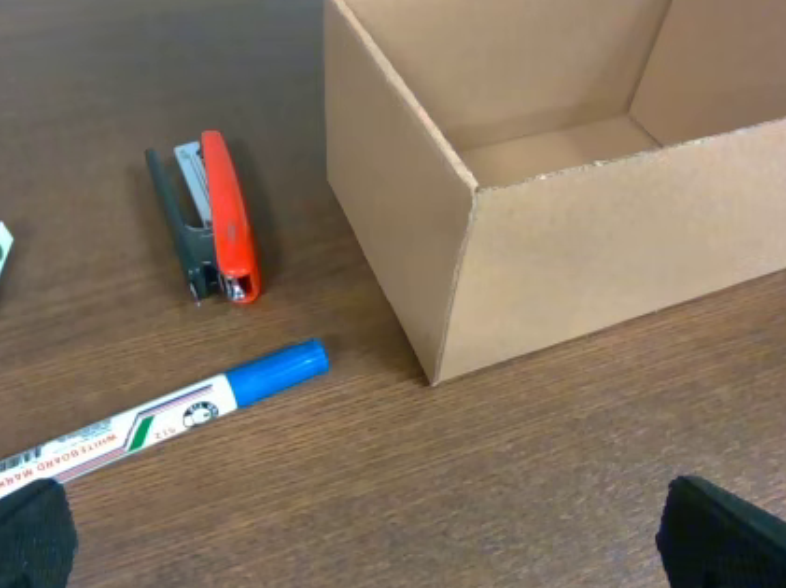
Relative to the hand, does the blue-capped marker near (131, 432) fall on the left or right? -> left
As viewed from the wrist camera, by how much is the box near (617, 118) above or below the gripper's line in inches? -> up: 0.3 inches
Compute the depth of the box near (617, 118) in camera coordinates. Answer in inches. -> 14.1 inches
Find the left/right offset of the box near (617, 118) relative to the tips of the gripper. Answer in inches. -> right: 5.6 inches
depth from camera for the blue-capped marker near (131, 432)
Answer in inches. -> 8.4 inches
